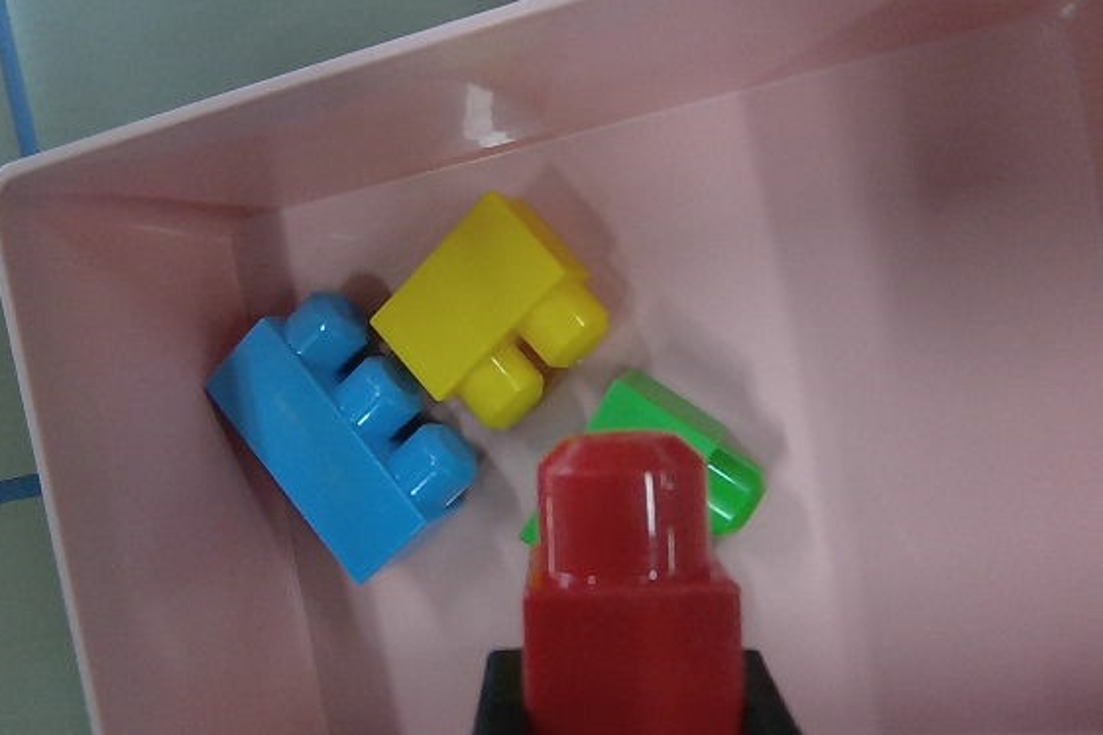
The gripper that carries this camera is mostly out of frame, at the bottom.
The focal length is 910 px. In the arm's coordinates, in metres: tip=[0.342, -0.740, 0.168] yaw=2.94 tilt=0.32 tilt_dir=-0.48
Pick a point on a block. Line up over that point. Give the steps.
Block: pixel (327, 413)
Going straight down, the gripper lands at: (623, 704)
Error right in the picture ≈ -0.137 m
Error up in the picture ≈ 0.043 m
Picture right, in the arm's axes = (cos(yaw), sin(yaw)) = (cos(2.94), sin(2.94)) = (-0.980, 0.200)
Picture up, in the arm's axes = (-sin(yaw), cos(yaw)) = (-0.200, -0.980)
Move = error right × picture right + error up × picture up = -0.137 × (-0.980, 0.200) + 0.043 × (-0.200, -0.980) = (0.126, -0.070) m
Target = tip + move = (0.342, -0.740) + (0.126, -0.070) = (0.468, -0.810) m
Length of the move = √(0.126² + (-0.070)²) = 0.144 m
Lined up before the move (within 0.02 m)? 0.144 ≥ 0.02, so no
